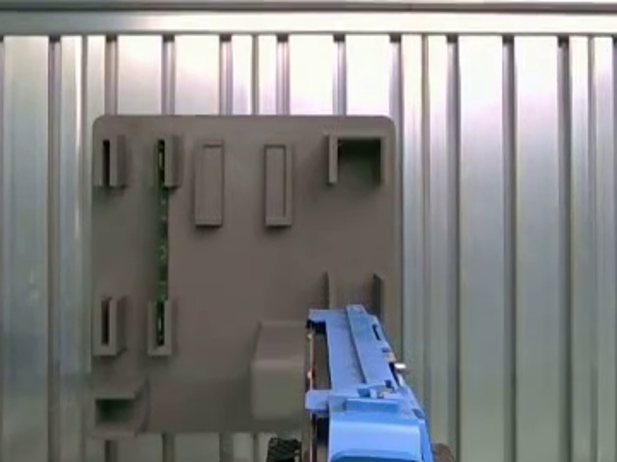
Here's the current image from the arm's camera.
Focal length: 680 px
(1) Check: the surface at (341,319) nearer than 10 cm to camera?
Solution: no
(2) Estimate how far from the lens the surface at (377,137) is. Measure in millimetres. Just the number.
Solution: 428
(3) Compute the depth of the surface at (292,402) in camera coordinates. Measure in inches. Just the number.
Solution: 13.0
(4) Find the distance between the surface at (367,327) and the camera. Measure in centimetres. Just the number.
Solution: 20.9
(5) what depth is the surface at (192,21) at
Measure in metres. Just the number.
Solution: 0.462
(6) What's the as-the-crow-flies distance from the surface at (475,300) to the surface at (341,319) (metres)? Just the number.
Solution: 0.271
